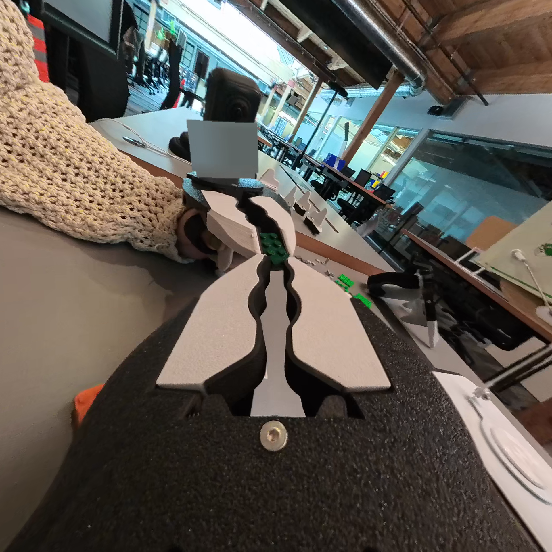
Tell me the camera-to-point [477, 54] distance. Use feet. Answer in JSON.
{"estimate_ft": 12.8}
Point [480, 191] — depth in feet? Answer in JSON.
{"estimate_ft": 12.4}
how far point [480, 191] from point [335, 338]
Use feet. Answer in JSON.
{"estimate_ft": 16.9}
